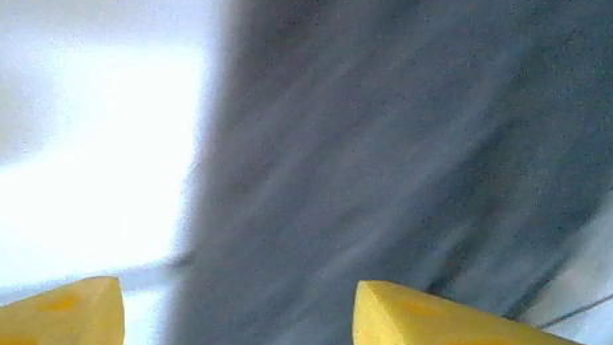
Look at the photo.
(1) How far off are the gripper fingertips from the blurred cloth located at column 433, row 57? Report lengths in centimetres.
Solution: 10.3 cm
